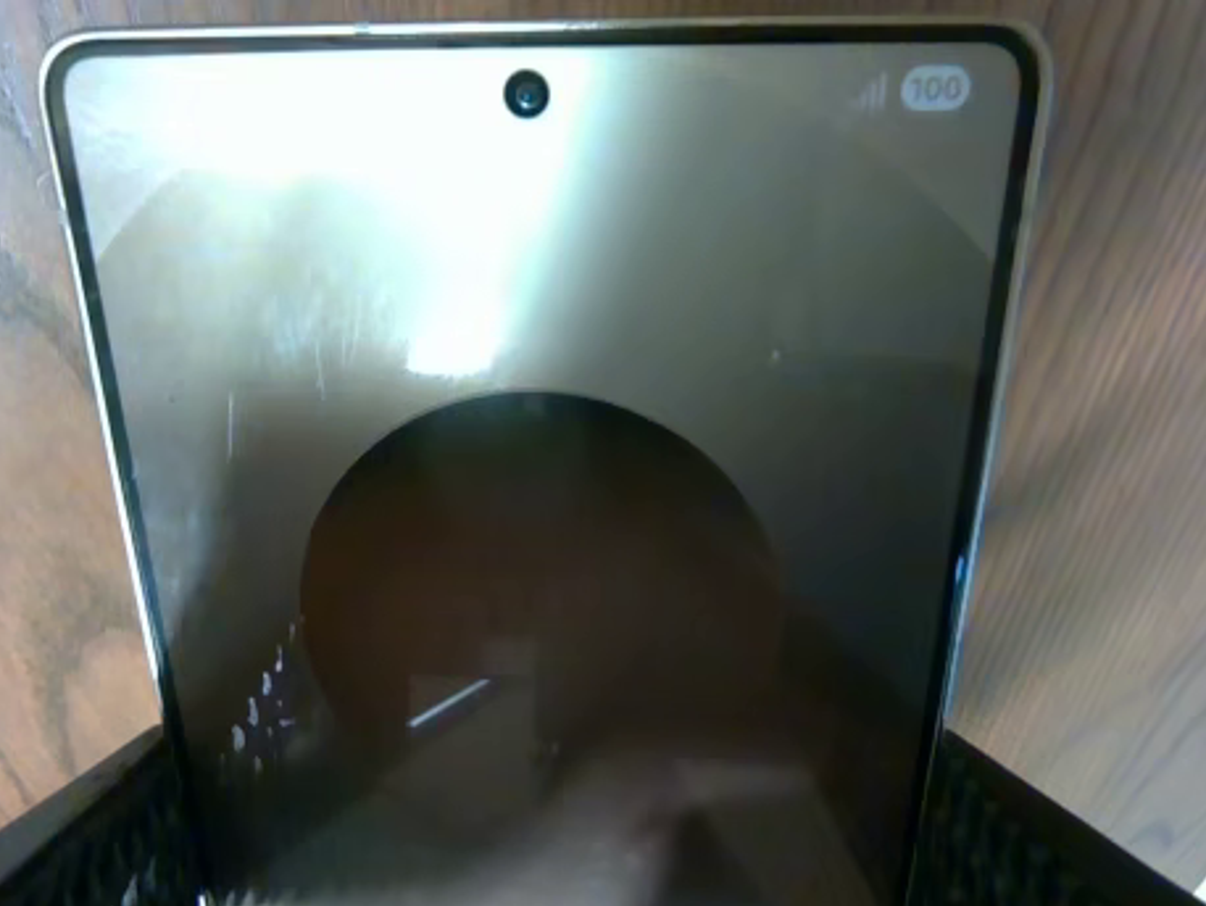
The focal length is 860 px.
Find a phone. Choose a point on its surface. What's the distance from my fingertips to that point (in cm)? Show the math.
Where the fingertips would meet: at (562, 778), depth: about 9.5 cm
Phone: at (549, 288), depth: about 7.5 cm
Ahead = object depth - fingertip depth = 7.5 - 9.5 = -2.0 cm
Right of the fingertips: about -0.1 cm
Down from the fingertips: about -5.0 cm
Distance = sqrt(ahead^2 + right^2 + down^2) = sqrt((-2.0)^2 + (-0.1)^2 + (-5.0)^2) = 5.4 cm
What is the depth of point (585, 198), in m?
0.073
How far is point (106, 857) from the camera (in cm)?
7.2
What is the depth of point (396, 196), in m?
0.071
